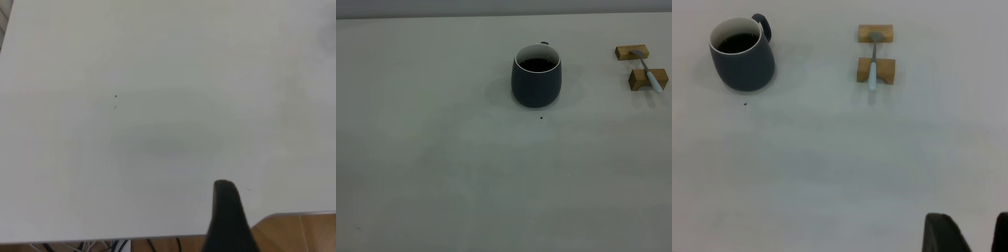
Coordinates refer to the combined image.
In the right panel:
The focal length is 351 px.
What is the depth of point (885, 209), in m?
0.48
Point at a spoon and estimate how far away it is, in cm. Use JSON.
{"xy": [873, 76], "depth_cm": 56.9}
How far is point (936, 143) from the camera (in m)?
0.54
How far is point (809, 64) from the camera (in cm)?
61.6
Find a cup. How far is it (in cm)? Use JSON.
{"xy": [745, 64], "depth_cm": 54.1}
